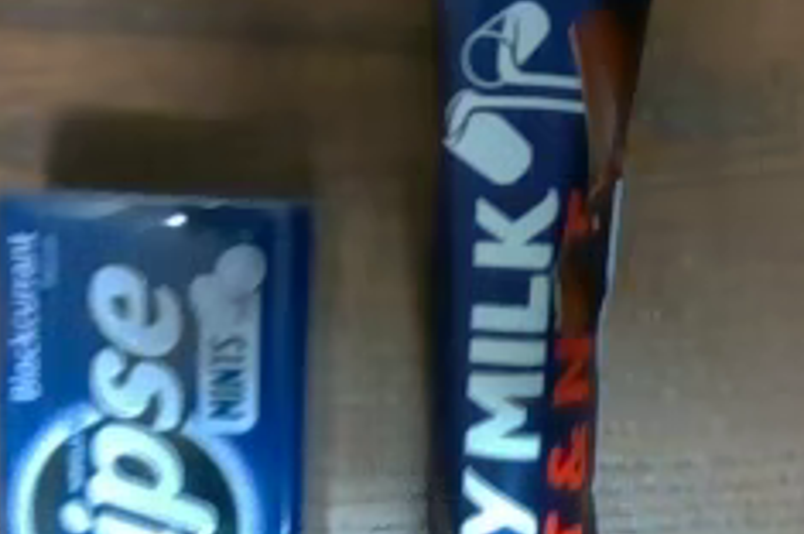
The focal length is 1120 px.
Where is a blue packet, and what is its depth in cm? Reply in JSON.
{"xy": [148, 316], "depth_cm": 13.5}
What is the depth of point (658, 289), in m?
0.160
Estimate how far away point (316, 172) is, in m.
0.156
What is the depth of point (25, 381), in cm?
13.6
